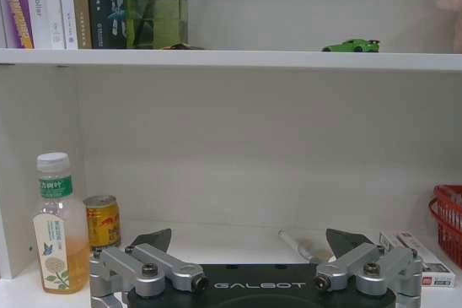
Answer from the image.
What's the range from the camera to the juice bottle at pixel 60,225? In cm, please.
Estimated at 45.8cm.

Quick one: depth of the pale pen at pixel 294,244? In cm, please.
It's 62.0cm away.

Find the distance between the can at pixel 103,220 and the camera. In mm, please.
586mm or so.

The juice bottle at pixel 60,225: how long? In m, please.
0.207m.

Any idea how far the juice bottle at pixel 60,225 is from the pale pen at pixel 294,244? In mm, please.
Straight line: 395mm.

